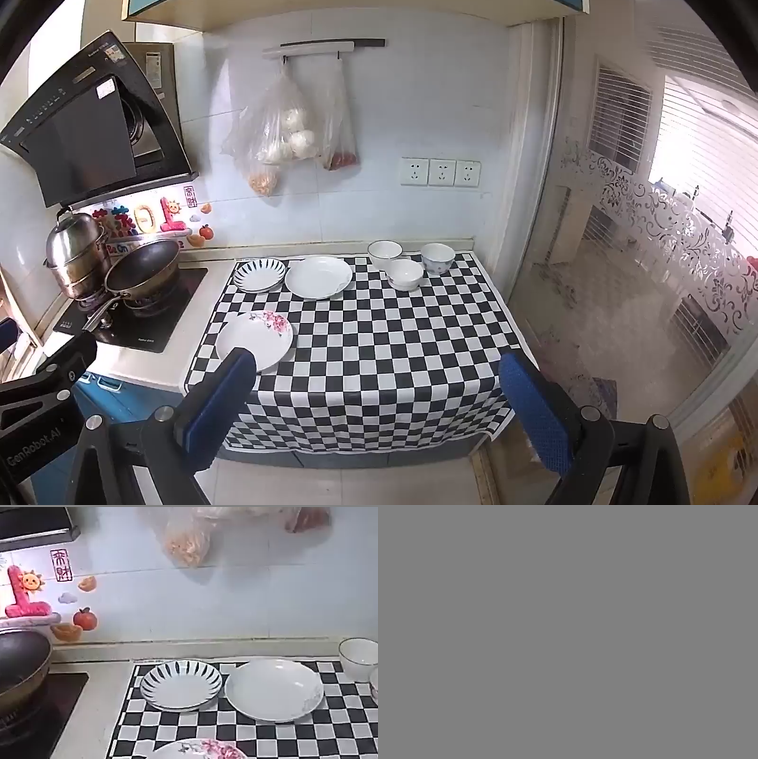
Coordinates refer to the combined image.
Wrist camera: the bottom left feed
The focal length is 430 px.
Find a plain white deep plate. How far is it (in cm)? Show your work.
Location: (272, 690)
Opposite edges: (223, 690), (324, 690)
Apparent span = 324 − 223 = 101 px
Real span ≈ 18.2 cm
Depth = focal length × real span / apparent span = 430 × 18.2 / 101 = 77.5 cm
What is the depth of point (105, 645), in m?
0.924
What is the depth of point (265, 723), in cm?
69.3
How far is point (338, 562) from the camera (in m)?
0.720
